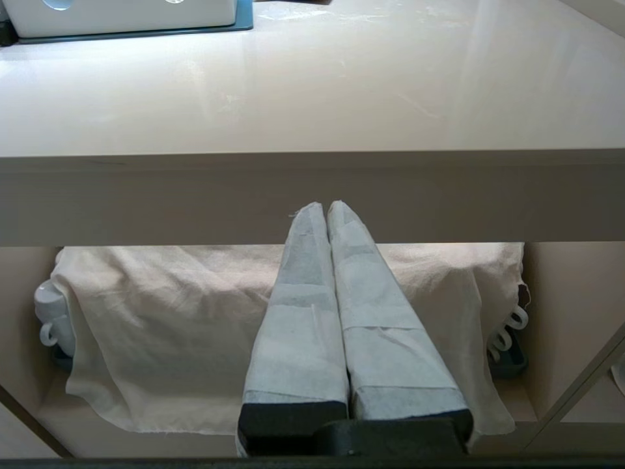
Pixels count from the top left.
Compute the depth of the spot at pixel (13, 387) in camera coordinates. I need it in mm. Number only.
622
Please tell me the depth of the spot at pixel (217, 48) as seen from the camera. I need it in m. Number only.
0.491
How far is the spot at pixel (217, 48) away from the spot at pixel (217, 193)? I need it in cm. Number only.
23.4
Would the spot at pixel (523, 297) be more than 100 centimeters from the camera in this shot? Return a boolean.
false
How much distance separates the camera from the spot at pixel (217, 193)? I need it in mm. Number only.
347
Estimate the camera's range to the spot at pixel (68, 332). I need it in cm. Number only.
64.3
